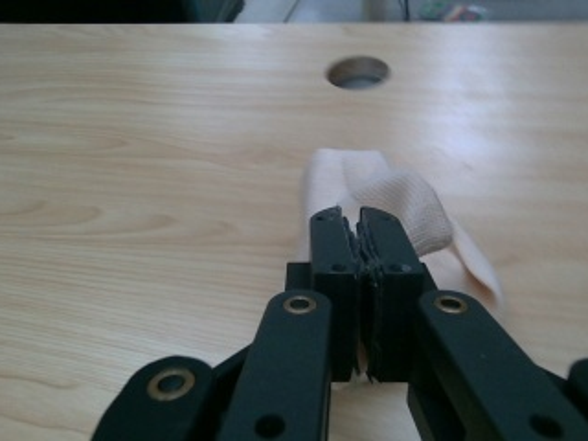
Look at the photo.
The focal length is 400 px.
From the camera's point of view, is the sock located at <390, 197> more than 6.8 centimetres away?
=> yes
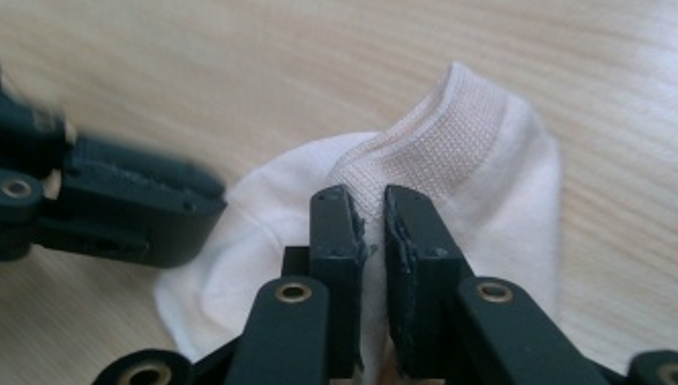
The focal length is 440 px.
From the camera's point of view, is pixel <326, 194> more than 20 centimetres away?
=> no
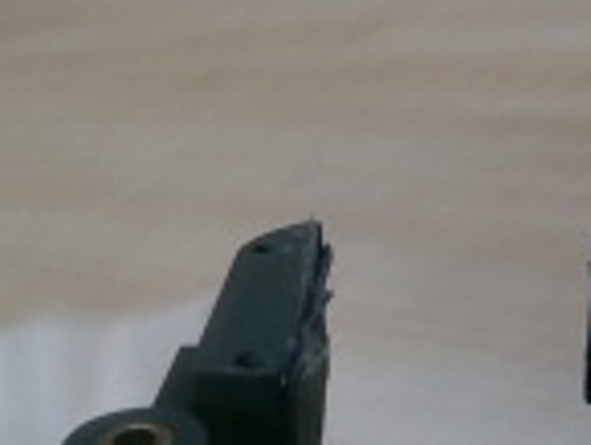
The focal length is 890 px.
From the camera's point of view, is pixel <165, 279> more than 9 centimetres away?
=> yes
